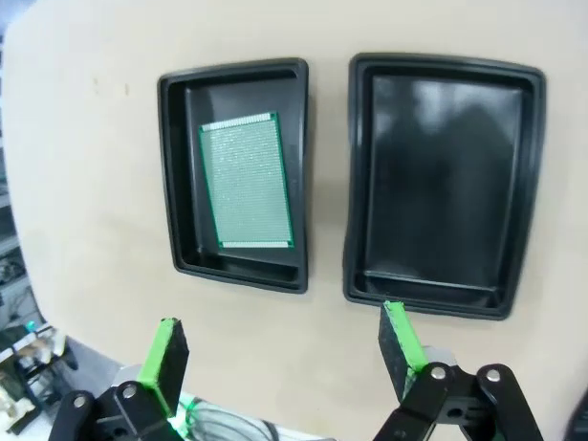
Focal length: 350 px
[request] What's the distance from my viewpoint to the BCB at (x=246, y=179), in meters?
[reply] It's roughly 0.308 m from the lens.
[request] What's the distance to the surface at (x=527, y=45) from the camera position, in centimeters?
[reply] Around 19.4 cm.
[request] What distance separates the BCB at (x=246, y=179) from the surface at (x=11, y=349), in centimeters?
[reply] Approximately 226.7 cm.
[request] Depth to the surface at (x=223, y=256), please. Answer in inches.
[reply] That's 13.4 in.
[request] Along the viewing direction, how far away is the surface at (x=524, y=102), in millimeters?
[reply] Estimated at 202 mm.
